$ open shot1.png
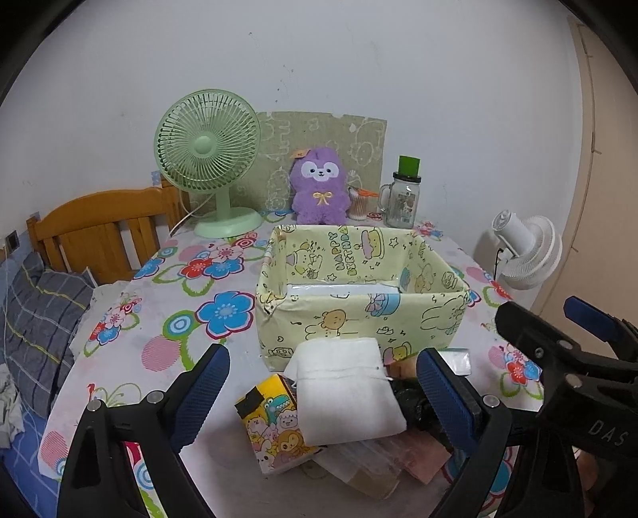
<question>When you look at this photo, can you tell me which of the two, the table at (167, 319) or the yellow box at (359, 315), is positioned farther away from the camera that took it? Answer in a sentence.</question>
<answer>Given the table at (167, 319) and the yellow box at (359, 315), the farther one from the lens is the table.</answer>
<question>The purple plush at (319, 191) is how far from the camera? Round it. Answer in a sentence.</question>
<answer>The distance from the camera to the purple plush at (319, 191) is 54 centimetres.</answer>
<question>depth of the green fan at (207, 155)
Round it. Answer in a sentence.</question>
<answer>The camera sees the green fan at (207, 155) at a depth of 38 centimetres.</answer>
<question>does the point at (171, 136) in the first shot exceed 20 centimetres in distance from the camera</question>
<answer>yes</answer>
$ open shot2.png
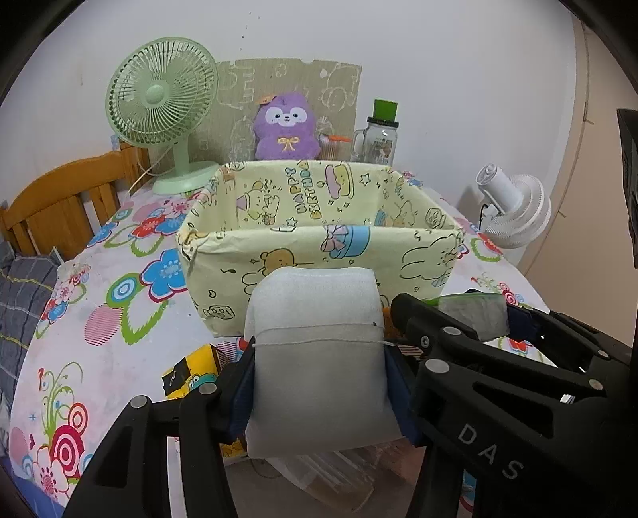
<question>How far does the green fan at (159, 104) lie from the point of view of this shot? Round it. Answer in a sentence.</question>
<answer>The camera is separated from the green fan at (159, 104) by 26 centimetres.</answer>
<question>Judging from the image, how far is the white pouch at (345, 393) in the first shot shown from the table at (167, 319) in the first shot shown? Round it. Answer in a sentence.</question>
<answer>The direct distance between the white pouch at (345, 393) in the first shot shown and the table at (167, 319) in the first shot shown works out to 26 centimetres.</answer>
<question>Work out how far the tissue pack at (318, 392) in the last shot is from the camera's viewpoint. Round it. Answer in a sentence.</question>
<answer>Seen from the camera, the tissue pack at (318, 392) in the last shot lies at a depth of 9 centimetres.</answer>
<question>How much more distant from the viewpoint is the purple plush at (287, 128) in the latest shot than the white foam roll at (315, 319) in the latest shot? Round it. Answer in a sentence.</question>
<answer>The purple plush at (287, 128) in the latest shot sits deeper in the scene than the white foam roll at (315, 319) in the latest shot, by 34 centimetres.</answer>
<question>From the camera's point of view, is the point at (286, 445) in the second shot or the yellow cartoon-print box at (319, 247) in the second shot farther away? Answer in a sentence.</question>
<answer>Of the yellow cartoon-print box at (319, 247) in the second shot and the point at (286, 445) in the second shot, the one farther from the camera is the yellow cartoon-print box at (319, 247) in the second shot.</answer>
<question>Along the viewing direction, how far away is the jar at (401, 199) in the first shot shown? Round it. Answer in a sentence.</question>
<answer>The jar at (401, 199) in the first shot shown appears at a camera distance of 56 centimetres.</answer>
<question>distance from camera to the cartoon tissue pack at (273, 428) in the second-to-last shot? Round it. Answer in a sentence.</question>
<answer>Along the camera's viewing axis, the cartoon tissue pack at (273, 428) in the second-to-last shot is 16 centimetres out.</answer>
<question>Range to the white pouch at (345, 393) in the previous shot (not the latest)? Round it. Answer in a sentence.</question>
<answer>The camera's distance to the white pouch at (345, 393) in the previous shot (not the latest) comes out to 16 centimetres.</answer>
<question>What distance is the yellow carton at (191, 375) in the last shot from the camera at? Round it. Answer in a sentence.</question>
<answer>Along the camera's viewing axis, the yellow carton at (191, 375) in the last shot is 12 centimetres out.</answer>
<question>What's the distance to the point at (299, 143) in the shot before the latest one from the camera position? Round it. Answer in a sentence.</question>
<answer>The image puts the point at (299, 143) in the shot before the latest one at a depth of 59 centimetres.</answer>
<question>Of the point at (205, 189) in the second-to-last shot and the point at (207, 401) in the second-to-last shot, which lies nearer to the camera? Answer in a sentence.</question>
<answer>Out of the point at (205, 189) in the second-to-last shot and the point at (207, 401) in the second-to-last shot, closest to the camera is the point at (207, 401) in the second-to-last shot.</answer>
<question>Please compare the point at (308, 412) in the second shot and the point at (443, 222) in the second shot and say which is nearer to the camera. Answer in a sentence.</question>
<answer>Weighing the point at (308, 412) in the second shot against the point at (443, 222) in the second shot for camera distance, the nearer is the point at (308, 412) in the second shot.</answer>
